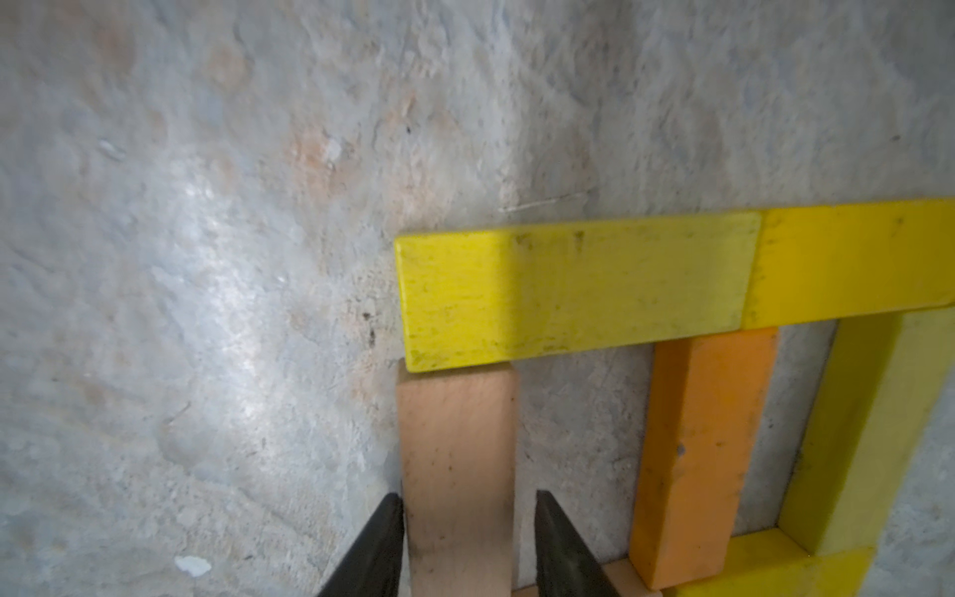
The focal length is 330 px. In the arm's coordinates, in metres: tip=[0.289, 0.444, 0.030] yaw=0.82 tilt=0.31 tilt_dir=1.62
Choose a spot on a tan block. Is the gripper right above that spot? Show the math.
Tan block: pixel (457, 439)
Spot straight below the gripper: (465, 507)
Error right in the picture: about -0.005 m
Error up in the picture: about 0.027 m
Picture right, in the arm's axes = (cos(yaw), sin(yaw)) = (cos(0.82), sin(0.82)) = (0.682, 0.731)
Picture up, in the arm's axes = (-sin(yaw), cos(yaw)) = (-0.731, 0.682)
Move = error right * picture right + error up * picture up = -0.005 * (0.682, 0.731) + 0.027 * (-0.731, 0.682) = (-0.023, 0.015) m
Goal = tip + move = (0.289, 0.444) + (-0.023, 0.015) = (0.266, 0.459) m
Distance to move = sqrt((-0.023)^2 + 0.015^2) = 0.027 m
Lined up (within 0.02 m)? 0.027 >= 0.02, so no
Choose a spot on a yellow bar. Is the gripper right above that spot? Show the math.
Yellow bar: pixel (568, 289)
Spot straight below the gripper: (465, 507)
Error right in the picture: about 0.023 m
Error up in the picture: about 0.059 m
Picture right, in the arm's axes = (cos(yaw), sin(yaw)) = (cos(0.82), sin(0.82)) = (0.682, 0.731)
Picture up, in the arm's axes = (-sin(yaw), cos(yaw)) = (-0.731, 0.682)
Move = error right * picture right + error up * picture up = 0.023 * (0.682, 0.731) + 0.059 * (-0.731, 0.682) = (-0.027, 0.057) m
Goal = tip + move = (0.289, 0.444) + (-0.027, 0.057) = (0.262, 0.501) m
Distance to move = sqrt((-0.027)^2 + 0.057^2) = 0.063 m
Lined up (within 0.02 m)? 0.063 >= 0.02, so no
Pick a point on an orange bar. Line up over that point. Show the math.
Orange bar: pixel (704, 455)
Spot straight below the gripper: (465, 507)
Error right in the picture: about 0.075 m
Error up in the picture: about 0.008 m
Picture right, in the arm's axes = (cos(yaw), sin(yaw)) = (cos(0.82), sin(0.82)) = (0.682, 0.731)
Picture up, in the arm's axes = (-sin(yaw), cos(yaw)) = (-0.731, 0.682)
Move = error right * picture right + error up * picture up = 0.075 * (0.682, 0.731) + 0.008 * (-0.731, 0.682) = (0.045, 0.060) m
Goal = tip + move = (0.289, 0.444) + (0.045, 0.060) = (0.334, 0.504) m
Distance to move = sqrt(0.045^2 + 0.060^2) = 0.075 m
Lined up already (within 0.02 m)? 0.075 >= 0.02, so no
